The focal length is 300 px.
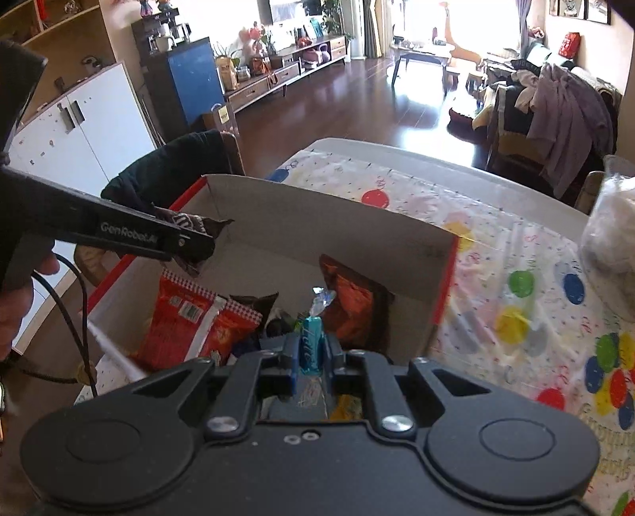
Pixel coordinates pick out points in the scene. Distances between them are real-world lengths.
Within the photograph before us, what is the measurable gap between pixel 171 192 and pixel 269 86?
2.397m

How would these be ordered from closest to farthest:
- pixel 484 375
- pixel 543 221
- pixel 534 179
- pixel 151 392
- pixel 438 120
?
pixel 151 392 → pixel 484 375 → pixel 543 221 → pixel 534 179 → pixel 438 120

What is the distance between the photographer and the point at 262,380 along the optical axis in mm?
87

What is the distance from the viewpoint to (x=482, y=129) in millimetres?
1677

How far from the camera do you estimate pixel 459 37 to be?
8.917 feet

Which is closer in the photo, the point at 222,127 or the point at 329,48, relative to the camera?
the point at 222,127

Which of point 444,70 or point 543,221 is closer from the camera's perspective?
point 543,221

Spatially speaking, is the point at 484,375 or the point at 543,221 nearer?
the point at 484,375

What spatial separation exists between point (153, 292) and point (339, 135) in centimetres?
208.4

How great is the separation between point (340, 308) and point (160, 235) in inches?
5.88

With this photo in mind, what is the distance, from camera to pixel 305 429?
5.6cm

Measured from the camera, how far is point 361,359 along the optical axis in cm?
9.3

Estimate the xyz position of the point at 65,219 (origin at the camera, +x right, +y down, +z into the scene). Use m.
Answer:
(-0.097, -0.020, 0.085)

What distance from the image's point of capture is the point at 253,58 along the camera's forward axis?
2.268 meters

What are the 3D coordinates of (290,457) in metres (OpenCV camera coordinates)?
(-0.004, 0.035, 0.047)

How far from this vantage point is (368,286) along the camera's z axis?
0.812 ft

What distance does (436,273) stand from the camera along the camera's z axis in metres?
0.258

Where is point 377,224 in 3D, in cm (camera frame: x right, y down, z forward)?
(5.8, -4.1, 25.5)

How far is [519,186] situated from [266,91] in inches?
101.79

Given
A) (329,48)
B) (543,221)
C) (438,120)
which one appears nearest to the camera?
(543,221)

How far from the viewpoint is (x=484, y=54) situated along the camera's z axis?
258.7 cm

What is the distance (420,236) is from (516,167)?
183.3 centimetres

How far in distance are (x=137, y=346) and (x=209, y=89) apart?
2.166 meters
